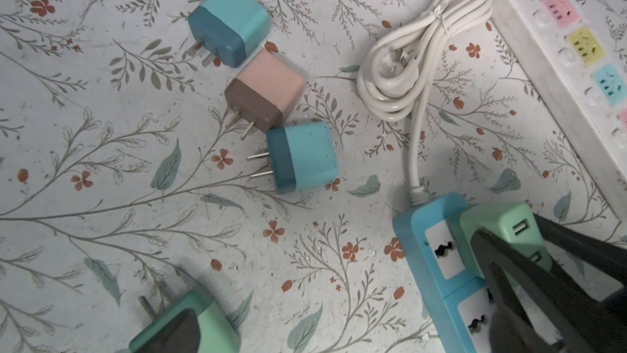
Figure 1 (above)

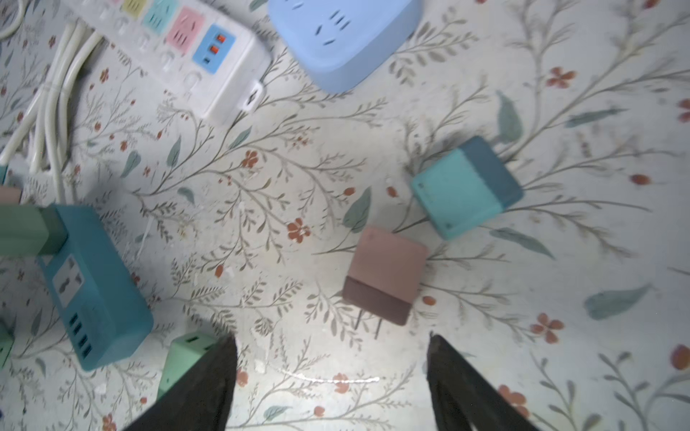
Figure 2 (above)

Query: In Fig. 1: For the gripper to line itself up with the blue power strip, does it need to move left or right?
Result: right
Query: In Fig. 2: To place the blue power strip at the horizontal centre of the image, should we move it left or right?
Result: right
